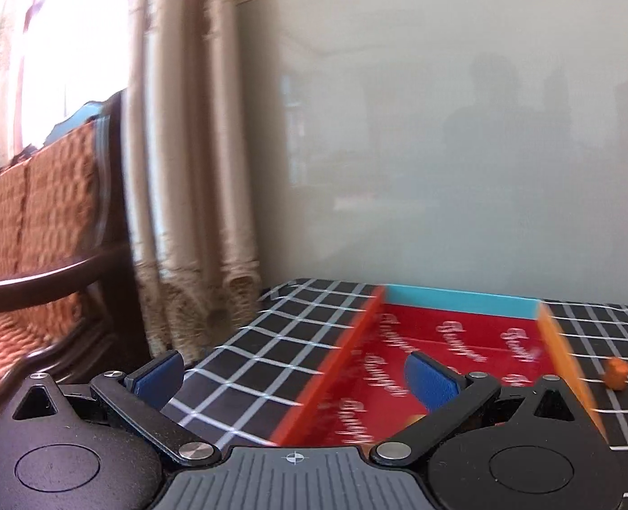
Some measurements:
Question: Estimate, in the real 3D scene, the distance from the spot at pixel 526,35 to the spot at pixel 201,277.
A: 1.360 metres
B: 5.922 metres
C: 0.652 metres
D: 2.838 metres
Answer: C

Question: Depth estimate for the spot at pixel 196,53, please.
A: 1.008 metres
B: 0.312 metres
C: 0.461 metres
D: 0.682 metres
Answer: C

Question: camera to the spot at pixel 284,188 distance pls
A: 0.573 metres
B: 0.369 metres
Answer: A

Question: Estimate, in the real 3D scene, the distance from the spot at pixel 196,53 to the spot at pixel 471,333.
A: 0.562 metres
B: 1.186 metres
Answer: A

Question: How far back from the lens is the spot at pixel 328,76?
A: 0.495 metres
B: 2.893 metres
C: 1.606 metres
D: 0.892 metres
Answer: A

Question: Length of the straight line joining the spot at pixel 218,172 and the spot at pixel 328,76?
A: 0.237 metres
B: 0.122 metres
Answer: A

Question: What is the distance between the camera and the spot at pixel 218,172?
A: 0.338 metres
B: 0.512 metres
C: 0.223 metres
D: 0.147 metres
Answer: B

